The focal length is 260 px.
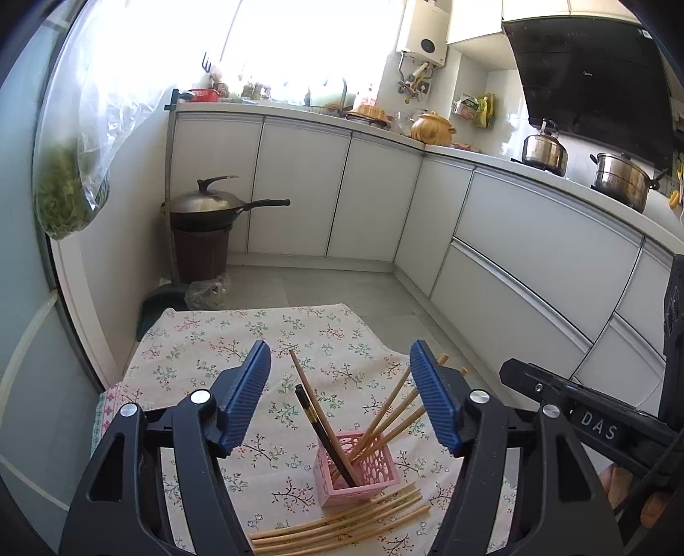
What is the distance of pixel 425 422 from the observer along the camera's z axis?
0.396 meters

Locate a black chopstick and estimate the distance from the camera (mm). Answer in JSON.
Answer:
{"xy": [323, 432], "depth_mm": 241}

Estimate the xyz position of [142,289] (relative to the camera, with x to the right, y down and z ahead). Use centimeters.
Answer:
(-72.3, 3.7, 75.2)

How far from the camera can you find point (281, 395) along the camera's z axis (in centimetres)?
39.1

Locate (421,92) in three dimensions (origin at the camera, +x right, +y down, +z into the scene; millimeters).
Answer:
(569, -1344, 1485)

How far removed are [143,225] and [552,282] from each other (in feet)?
4.426

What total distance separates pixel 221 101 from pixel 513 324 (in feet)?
5.970

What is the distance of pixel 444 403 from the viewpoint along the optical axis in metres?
0.077

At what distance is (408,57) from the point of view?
50.85 inches

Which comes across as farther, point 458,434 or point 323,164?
point 323,164

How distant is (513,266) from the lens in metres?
0.750

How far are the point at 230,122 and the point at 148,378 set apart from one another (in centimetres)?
100.6

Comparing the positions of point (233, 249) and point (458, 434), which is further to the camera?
point (233, 249)

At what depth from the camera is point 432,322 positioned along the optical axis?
118.1 centimetres

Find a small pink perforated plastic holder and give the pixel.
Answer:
[356,466]

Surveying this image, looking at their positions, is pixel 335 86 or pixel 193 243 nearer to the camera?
pixel 193 243

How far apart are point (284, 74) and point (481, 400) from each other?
1.865 meters

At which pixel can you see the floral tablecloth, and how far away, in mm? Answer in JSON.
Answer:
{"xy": [205, 355], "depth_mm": 418}

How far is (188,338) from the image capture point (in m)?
0.437

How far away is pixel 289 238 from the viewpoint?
1.257 metres
